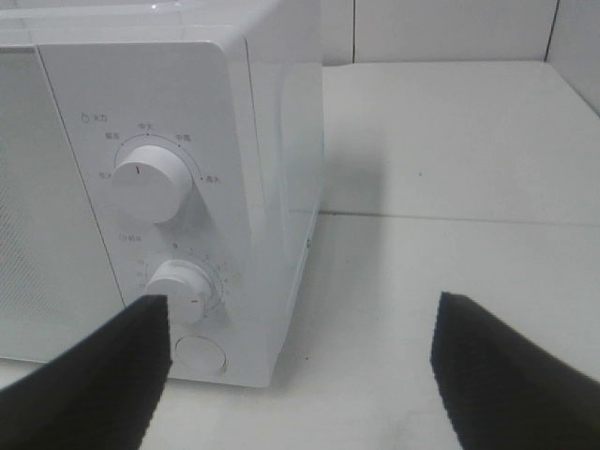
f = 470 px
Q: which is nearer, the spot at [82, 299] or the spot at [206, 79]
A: spot at [206, 79]
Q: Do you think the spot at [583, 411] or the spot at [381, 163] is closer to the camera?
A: spot at [583, 411]
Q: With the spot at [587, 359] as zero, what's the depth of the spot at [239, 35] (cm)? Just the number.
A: -13.4
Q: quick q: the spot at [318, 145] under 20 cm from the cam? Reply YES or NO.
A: NO
